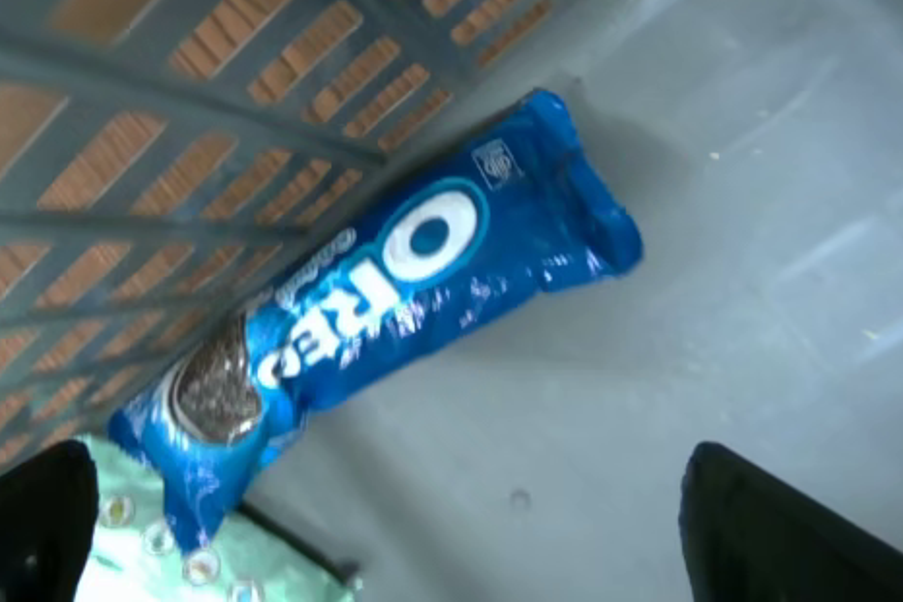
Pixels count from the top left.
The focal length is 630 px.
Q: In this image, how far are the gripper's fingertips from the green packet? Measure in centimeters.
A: around 16.5 cm
